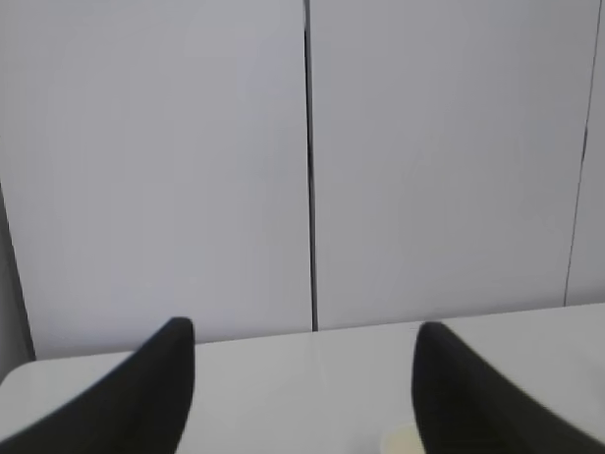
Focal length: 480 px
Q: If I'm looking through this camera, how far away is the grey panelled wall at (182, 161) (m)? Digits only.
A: 0.583
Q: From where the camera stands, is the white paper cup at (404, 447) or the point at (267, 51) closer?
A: white paper cup at (404, 447)
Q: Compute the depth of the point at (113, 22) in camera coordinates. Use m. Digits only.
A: 0.523
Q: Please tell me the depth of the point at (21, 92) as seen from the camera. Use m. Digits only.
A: 0.536
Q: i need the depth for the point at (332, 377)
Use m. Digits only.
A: 0.579
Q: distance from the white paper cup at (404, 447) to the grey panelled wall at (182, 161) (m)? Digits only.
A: 0.393
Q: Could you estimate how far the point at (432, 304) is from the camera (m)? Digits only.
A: 0.699
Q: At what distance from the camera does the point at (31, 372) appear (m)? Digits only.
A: 0.610
